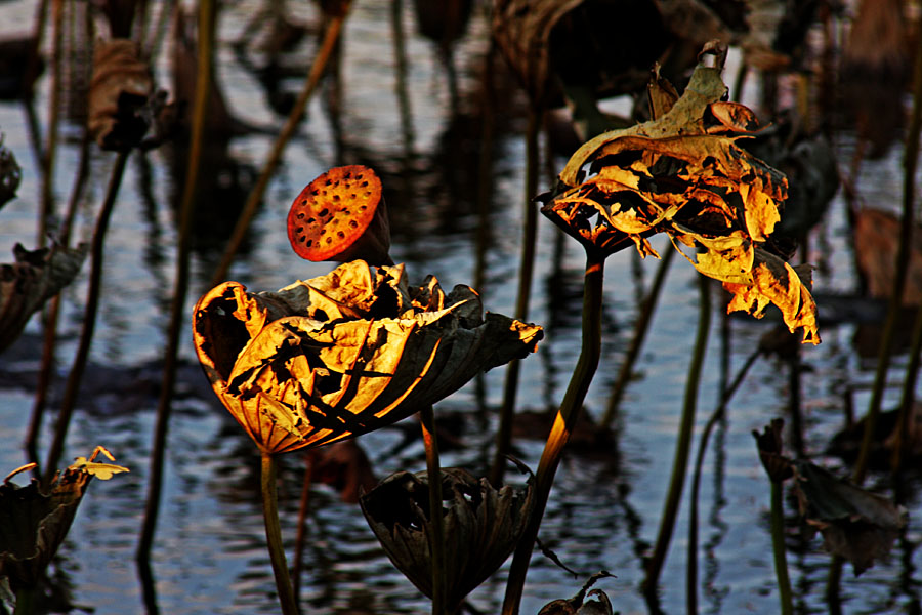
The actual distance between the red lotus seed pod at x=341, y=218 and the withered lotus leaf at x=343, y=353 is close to 0.11 m.
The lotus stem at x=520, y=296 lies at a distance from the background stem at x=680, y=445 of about 0.30 m.
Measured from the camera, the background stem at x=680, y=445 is 2.31 m away.
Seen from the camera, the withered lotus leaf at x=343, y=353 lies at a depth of 1.40 m.
